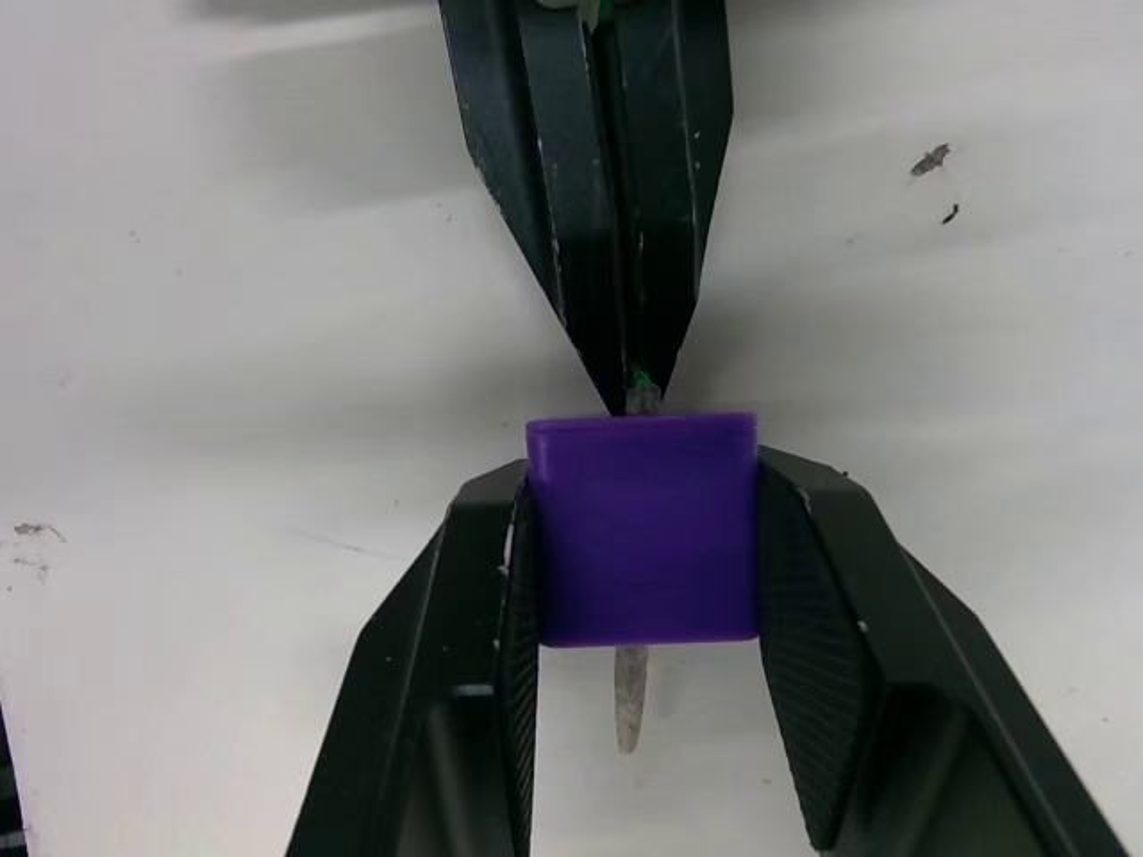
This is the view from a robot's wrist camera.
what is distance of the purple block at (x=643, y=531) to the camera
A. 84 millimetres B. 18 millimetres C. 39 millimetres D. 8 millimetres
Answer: A
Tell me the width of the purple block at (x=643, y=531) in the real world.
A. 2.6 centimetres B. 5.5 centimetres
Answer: A
